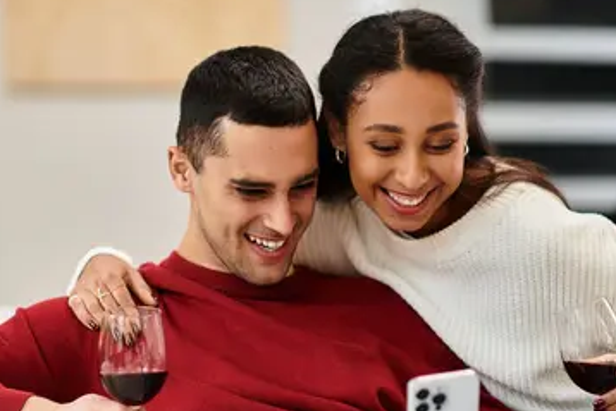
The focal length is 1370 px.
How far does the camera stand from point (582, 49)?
524cm

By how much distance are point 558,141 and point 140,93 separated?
4.64ft

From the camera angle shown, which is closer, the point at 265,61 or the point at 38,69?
the point at 265,61

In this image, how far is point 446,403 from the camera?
157 cm

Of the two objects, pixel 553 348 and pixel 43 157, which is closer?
pixel 553 348

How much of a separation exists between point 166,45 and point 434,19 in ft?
8.96

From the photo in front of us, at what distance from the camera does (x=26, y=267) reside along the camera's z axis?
458 cm

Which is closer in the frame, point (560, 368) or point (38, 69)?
point (560, 368)

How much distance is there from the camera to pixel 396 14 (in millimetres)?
2038

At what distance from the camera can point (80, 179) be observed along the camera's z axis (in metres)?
4.64

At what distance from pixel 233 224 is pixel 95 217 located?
2.77 m

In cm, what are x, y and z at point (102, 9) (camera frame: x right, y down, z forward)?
(-69, -66, 461)

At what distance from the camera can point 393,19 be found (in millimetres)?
2032

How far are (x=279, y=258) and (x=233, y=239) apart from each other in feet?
0.24

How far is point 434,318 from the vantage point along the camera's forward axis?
2039 millimetres

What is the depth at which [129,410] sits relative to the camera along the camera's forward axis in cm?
171

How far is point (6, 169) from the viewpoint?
179 inches

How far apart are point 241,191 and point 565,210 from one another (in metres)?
0.49

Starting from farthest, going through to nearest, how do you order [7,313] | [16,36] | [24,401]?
[16,36]
[7,313]
[24,401]

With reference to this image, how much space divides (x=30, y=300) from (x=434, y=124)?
290cm

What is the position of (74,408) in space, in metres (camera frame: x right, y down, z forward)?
(-0.30, 0.26, 1.75)

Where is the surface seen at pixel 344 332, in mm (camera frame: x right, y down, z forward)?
(55, 188, 2010)

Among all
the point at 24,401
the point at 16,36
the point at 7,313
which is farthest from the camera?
the point at 16,36
